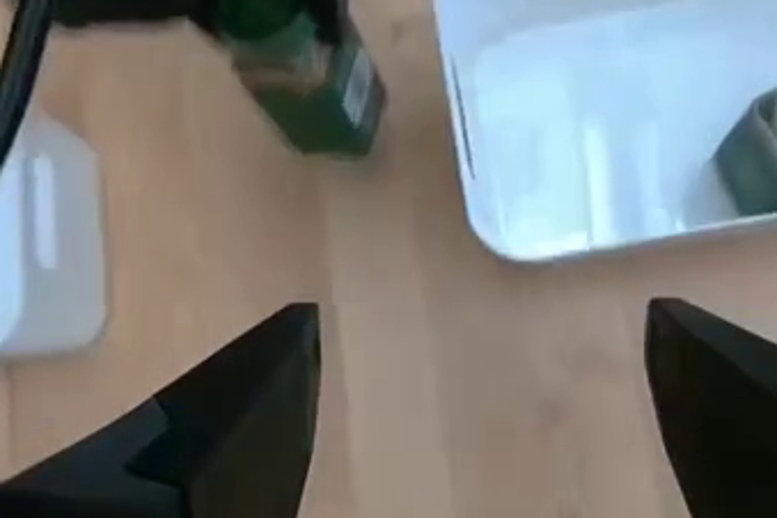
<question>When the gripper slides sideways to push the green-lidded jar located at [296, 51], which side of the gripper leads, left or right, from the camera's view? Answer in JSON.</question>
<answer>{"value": "left"}</answer>
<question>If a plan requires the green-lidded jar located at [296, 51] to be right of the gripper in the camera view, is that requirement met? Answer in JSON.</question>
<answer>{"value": "no"}</answer>
